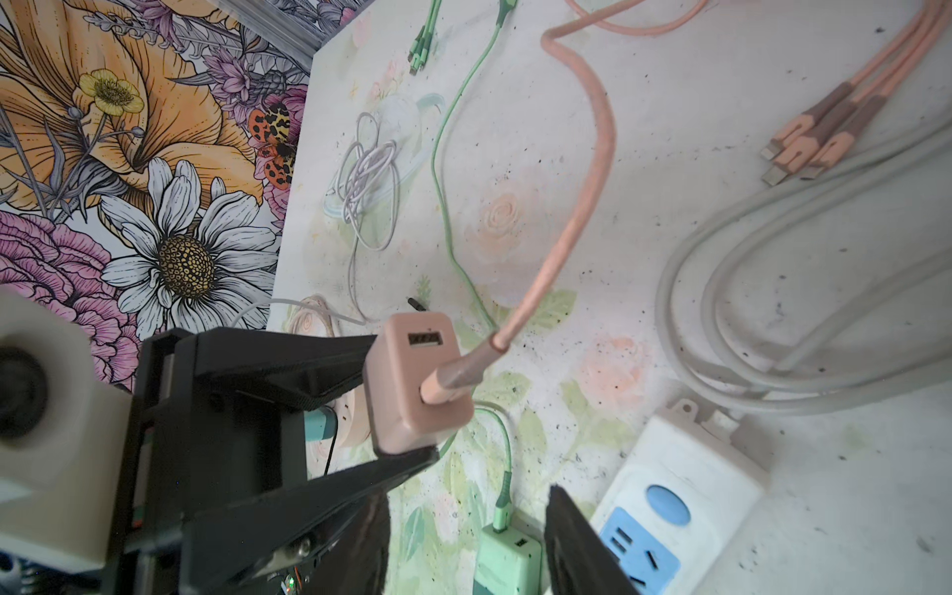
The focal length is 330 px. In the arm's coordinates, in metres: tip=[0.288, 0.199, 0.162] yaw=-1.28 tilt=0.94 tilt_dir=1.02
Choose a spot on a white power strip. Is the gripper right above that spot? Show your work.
White power strip: pixel (685, 490)
Going straight down, the gripper lands at: (630, 436)
Error right in the picture ≈ 0.032 m
Error up in the picture ≈ -0.017 m
Picture right, in the arm's axes = (cos(yaw), sin(yaw)) = (cos(-1.28), sin(-1.28)) = (0.287, -0.958)
Picture up, in the arm's axes = (-sin(yaw), cos(yaw)) = (0.958, 0.287)
Move = error right · picture right + error up · picture up = 0.032 · (0.287, -0.958) + (-0.017) · (0.958, 0.287) = (-0.007, -0.036) m
New position = tip + move = (0.288, 0.199) + (-0.007, -0.036) = (0.281, 0.163) m
Length of the move = √((-0.007)² + (-0.036)²) = 0.037 m
Lined up (within 0.02 m)? 0.037 ≥ 0.02, so no
